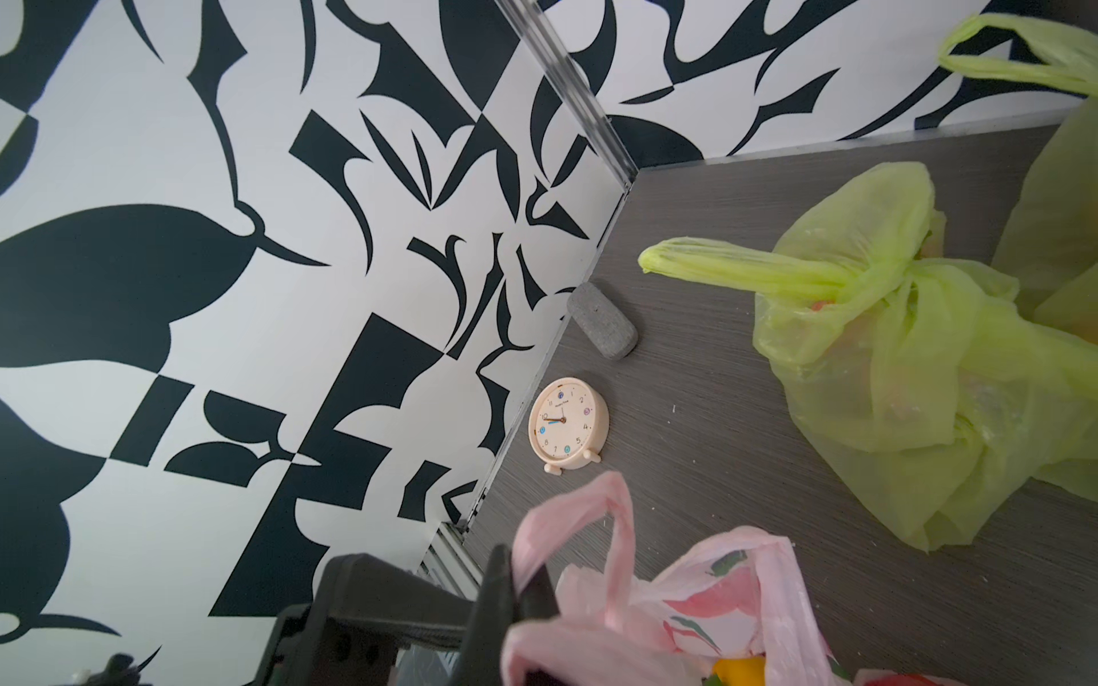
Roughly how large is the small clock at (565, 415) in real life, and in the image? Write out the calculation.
True size: about 13.2 cm
Edge pixels: (554, 381), (582, 466)
Size in the image = sqrt((582 - 554)^2 + (466 - 381)^2) = 89 px
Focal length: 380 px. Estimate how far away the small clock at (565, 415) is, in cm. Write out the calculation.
Distance = focal length * true size / size in the image = 380 * 13.2 / 89 = 56.4 cm
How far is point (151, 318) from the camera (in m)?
0.405
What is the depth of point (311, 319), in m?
0.501
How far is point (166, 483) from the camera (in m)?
0.441
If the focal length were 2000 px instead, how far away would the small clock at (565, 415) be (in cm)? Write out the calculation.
Distance = focal length * true size / size in the image = 2000 * 13.2 / 89 = 296.6 cm
